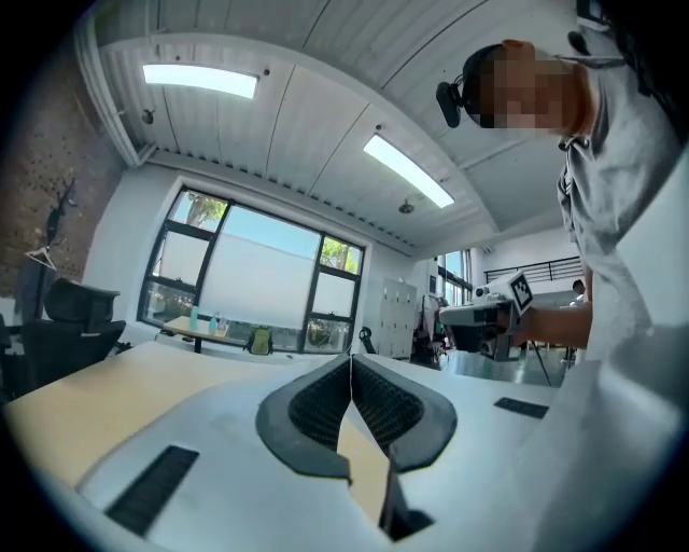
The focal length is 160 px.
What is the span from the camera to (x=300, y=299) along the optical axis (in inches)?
110.11

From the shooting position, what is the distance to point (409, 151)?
149.4 centimetres

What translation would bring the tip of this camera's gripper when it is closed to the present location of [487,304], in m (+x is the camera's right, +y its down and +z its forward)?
(0.219, -0.006, 0.108)

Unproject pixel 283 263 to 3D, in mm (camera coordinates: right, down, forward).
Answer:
(-1138, -218, 2718)

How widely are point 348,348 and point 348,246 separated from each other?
2126 millimetres

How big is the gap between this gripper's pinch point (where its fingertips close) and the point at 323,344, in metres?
3.10

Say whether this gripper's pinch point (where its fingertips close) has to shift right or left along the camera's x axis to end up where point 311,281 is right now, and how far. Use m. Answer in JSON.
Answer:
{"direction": "left", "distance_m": 0.681}

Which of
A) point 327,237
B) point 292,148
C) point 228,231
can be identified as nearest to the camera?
point 292,148

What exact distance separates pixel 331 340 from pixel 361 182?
276.2 cm

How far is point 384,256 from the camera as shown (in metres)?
3.50

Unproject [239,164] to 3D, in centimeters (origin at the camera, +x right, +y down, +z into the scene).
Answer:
(-164.7, -168.6, 188.8)

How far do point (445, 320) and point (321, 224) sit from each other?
2.91m

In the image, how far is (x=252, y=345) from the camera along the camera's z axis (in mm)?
2050

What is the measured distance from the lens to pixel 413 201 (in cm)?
230.0

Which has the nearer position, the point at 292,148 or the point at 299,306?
the point at 292,148

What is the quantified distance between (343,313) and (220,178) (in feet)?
10.46

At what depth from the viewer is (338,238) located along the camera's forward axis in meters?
3.31

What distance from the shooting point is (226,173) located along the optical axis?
1906 millimetres

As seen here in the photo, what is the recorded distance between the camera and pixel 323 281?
3026 mm

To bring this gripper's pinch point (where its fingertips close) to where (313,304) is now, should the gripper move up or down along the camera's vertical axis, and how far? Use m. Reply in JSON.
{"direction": "down", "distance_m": 0.463}

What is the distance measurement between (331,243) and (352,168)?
1.57 metres

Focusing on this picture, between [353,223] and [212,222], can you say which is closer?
[212,222]

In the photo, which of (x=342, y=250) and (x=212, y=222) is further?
(x=342, y=250)

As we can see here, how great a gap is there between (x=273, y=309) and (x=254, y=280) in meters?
0.58

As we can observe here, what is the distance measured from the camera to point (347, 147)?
158.6cm

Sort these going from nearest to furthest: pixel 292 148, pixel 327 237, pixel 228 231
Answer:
pixel 292 148
pixel 228 231
pixel 327 237

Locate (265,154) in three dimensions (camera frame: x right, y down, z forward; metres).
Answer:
(-1.120, -1.632, 1.739)
